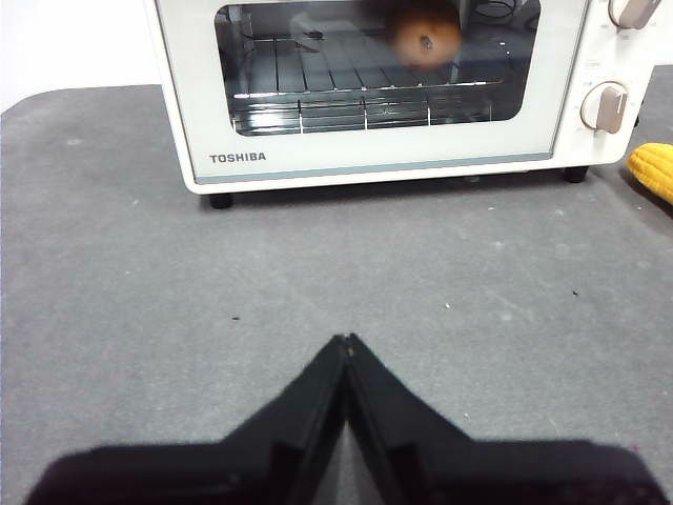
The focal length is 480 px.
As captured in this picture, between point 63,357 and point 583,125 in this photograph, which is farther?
point 583,125

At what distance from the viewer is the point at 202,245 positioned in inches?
14.14

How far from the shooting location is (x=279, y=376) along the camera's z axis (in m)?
0.256

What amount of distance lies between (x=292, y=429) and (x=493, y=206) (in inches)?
13.86

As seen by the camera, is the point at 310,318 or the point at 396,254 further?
the point at 396,254

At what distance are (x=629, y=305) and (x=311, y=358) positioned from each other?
0.200m

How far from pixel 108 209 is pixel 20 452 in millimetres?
230

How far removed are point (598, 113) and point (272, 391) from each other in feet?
1.048

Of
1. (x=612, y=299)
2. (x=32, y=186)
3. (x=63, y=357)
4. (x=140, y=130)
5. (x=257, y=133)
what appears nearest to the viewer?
(x=63, y=357)

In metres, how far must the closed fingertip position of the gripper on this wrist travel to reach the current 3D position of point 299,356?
0.150

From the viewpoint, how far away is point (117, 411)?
24.0cm

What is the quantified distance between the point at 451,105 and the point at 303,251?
15.8 centimetres

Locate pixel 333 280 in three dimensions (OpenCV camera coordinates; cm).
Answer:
(-0.7, 1.8, 32.2)

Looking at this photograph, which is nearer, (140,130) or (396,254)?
(396,254)

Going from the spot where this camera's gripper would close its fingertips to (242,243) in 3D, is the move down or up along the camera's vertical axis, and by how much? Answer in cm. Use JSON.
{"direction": "up", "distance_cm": 3.7}

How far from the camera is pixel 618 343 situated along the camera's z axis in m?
0.273

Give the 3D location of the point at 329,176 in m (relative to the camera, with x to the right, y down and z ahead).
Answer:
(-0.011, -0.060, 0.372)

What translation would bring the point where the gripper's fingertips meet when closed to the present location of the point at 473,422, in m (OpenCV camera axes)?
(0.062, 0.052, 0.109)

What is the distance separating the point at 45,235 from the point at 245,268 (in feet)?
0.553

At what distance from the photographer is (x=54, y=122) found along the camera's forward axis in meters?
0.580

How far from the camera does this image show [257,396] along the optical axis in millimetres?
246

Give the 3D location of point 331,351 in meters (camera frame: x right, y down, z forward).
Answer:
(-0.003, 0.024, 0.116)

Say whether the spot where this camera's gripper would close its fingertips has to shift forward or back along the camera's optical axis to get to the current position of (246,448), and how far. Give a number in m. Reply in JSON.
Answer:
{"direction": "back", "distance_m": 0.066}

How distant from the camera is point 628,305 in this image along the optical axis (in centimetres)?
29.9

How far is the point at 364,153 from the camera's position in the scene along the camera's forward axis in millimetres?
374

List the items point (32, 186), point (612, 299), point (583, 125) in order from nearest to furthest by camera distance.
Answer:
point (612, 299), point (583, 125), point (32, 186)

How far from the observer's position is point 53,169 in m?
0.469
